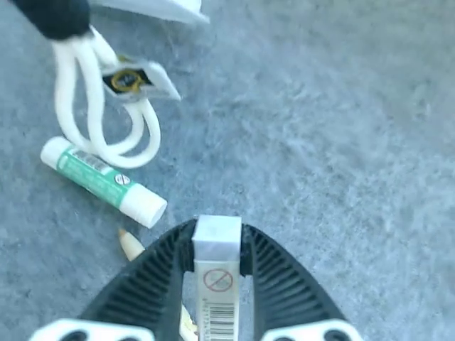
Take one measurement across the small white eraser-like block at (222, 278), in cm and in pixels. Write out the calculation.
Actual size ≈ 1.6 cm
Edge pixels: (196, 278), (238, 278)
Apparent size = 238 - 196 = 42 px
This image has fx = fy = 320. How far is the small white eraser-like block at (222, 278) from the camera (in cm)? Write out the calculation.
Distance = focal length * actual size / apparent size = 320 * 1.6 / 42 = 12.2 cm
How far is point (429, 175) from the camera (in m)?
0.22
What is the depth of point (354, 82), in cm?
22.7
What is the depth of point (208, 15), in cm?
23.5
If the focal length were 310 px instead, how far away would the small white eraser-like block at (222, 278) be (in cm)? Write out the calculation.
Distance = focal length * actual size / apparent size = 310 * 1.6 / 42 = 11.8 cm
